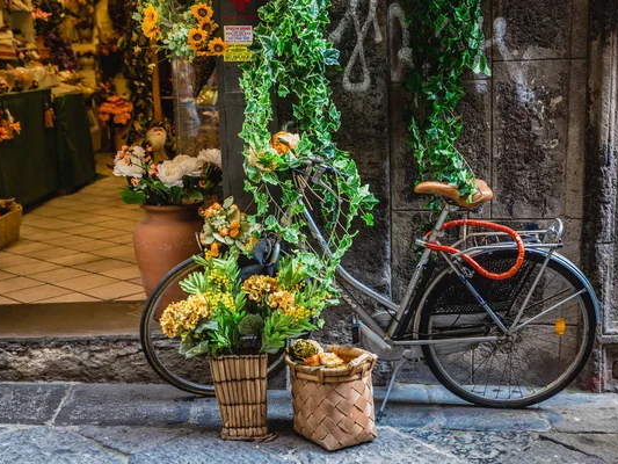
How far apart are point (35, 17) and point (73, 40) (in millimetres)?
2721

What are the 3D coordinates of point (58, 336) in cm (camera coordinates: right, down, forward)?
(-150, 63, 538)

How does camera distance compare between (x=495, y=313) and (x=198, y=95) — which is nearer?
(x=495, y=313)

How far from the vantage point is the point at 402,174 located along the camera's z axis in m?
5.21

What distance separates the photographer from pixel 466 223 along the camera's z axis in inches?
190

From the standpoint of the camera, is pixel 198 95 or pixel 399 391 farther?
pixel 198 95

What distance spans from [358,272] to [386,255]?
0.19m

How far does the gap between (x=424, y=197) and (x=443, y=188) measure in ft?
1.51

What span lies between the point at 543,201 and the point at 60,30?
1132 centimetres

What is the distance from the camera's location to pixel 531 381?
17.4 feet

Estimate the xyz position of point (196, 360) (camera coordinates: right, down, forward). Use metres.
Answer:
(-0.67, 0.76, 5.31)

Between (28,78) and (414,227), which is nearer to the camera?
(414,227)

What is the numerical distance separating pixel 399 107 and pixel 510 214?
2.95 feet

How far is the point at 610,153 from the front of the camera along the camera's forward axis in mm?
4991

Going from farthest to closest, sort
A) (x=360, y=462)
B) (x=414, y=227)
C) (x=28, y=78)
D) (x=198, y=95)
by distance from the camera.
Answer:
(x=28, y=78), (x=198, y=95), (x=414, y=227), (x=360, y=462)

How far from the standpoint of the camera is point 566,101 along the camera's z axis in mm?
5081

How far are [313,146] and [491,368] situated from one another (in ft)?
5.70

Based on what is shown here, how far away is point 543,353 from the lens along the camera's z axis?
5296 millimetres

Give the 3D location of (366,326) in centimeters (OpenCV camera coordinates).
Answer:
(32, 53, 499)

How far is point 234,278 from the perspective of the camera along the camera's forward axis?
15.4 ft

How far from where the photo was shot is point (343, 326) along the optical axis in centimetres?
531

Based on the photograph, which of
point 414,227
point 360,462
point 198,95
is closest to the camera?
point 360,462

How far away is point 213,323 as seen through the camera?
14.8ft
